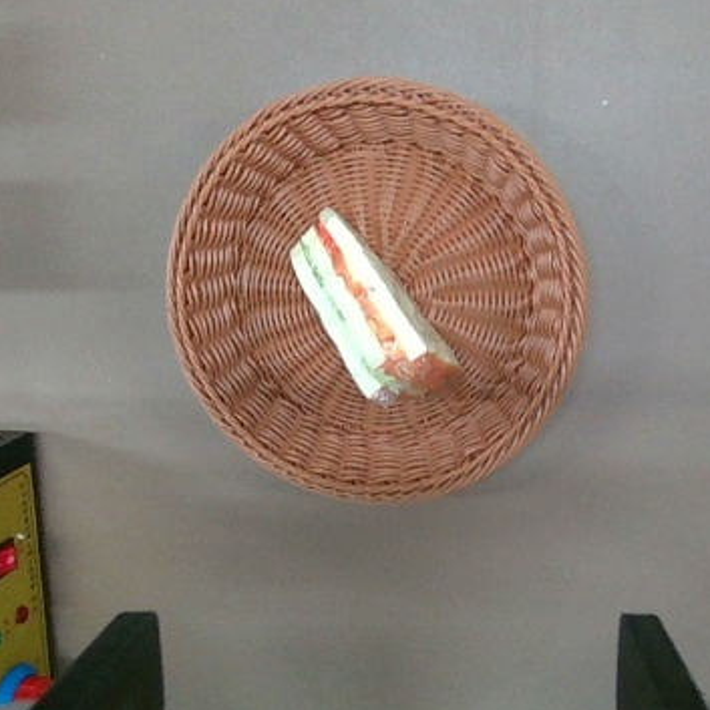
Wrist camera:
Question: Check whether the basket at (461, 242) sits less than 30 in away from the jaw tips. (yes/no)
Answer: yes

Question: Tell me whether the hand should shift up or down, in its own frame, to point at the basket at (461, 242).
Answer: up

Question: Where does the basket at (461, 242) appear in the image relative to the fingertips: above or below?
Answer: above

